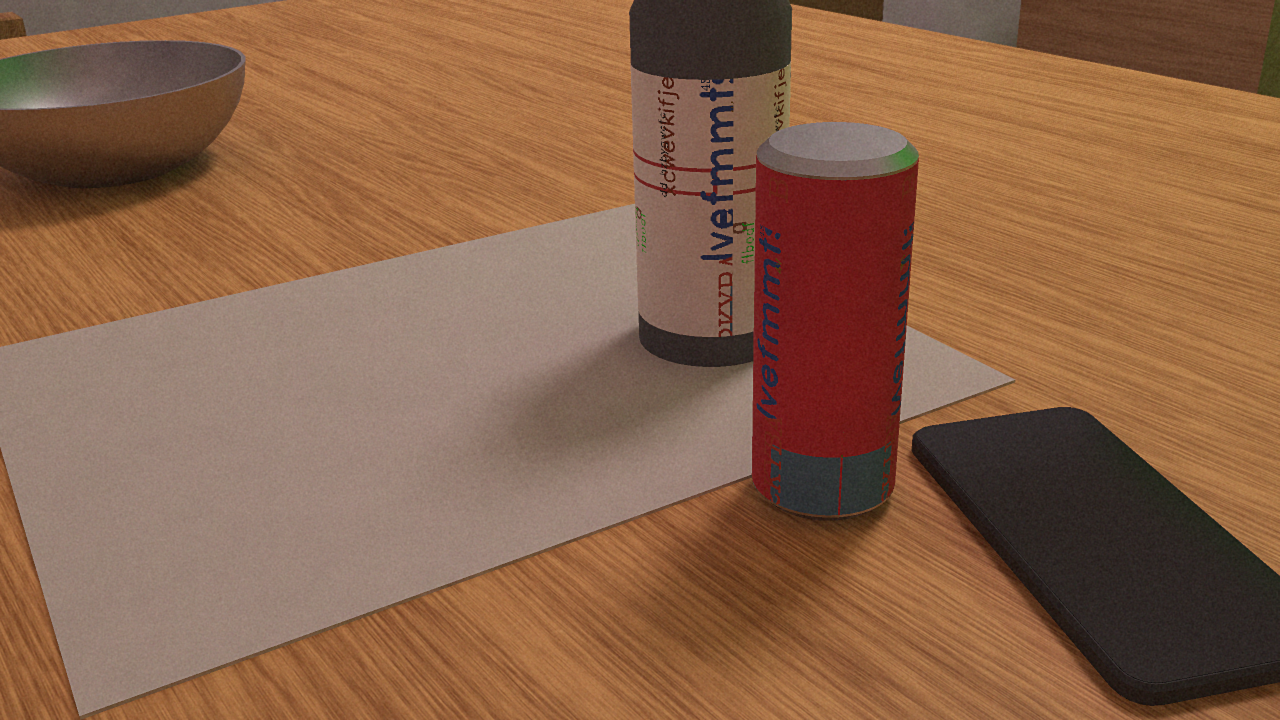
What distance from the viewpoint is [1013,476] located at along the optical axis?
460mm

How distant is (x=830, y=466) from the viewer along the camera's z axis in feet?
1.426

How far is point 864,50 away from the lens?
3.722 feet

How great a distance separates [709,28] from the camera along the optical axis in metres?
0.497

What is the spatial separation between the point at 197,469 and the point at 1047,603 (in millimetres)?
322

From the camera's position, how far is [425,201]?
2.580 ft

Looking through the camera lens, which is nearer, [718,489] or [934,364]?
[718,489]

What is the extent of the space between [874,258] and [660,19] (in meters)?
0.160

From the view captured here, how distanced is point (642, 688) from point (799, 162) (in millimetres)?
170

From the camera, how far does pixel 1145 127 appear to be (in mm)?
889

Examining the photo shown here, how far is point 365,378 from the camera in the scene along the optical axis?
56.2 centimetres

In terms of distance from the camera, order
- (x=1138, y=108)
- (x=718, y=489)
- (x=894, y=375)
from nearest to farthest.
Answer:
1. (x=894, y=375)
2. (x=718, y=489)
3. (x=1138, y=108)

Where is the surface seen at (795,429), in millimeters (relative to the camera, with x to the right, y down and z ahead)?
(54, 24, 432)

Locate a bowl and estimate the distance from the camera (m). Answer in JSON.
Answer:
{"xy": [114, 127], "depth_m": 0.769}

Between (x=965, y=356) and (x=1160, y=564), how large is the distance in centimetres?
17.2

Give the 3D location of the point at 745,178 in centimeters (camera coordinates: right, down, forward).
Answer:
(4.5, -7.7, 52.6)

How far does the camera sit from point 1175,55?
2692 mm

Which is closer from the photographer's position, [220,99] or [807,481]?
[807,481]
